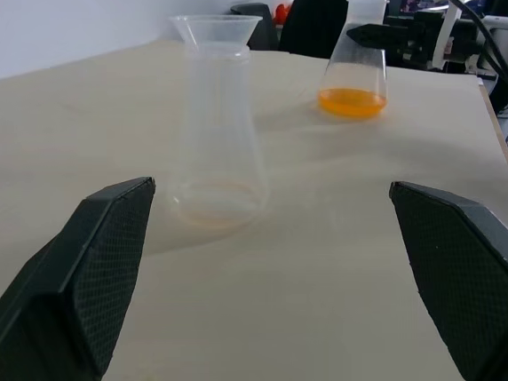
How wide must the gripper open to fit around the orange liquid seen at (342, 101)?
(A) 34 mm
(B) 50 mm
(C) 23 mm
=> A
